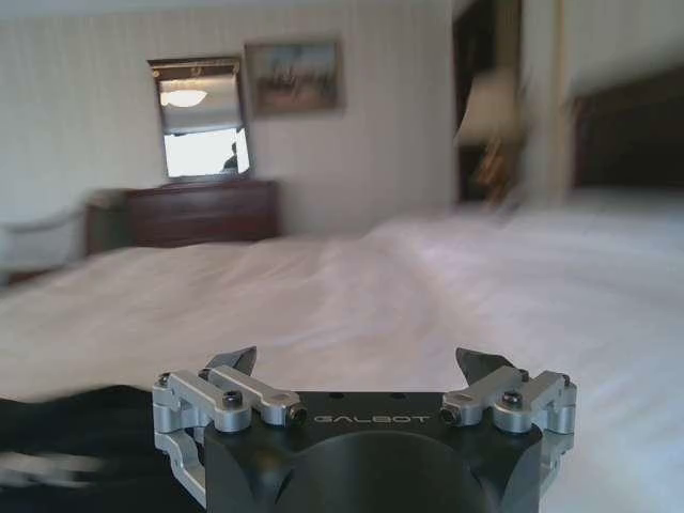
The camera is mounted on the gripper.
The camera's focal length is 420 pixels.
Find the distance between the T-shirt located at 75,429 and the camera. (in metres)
Approx. 0.406 metres.
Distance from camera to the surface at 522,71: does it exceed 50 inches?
Yep.
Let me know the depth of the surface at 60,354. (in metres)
Approx. 0.673 metres.
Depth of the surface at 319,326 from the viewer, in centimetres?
Approx. 75.2 centimetres.
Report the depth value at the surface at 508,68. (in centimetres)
Approx. 254.2 centimetres.
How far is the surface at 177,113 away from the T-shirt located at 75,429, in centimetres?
Approx. 343.5 centimetres.
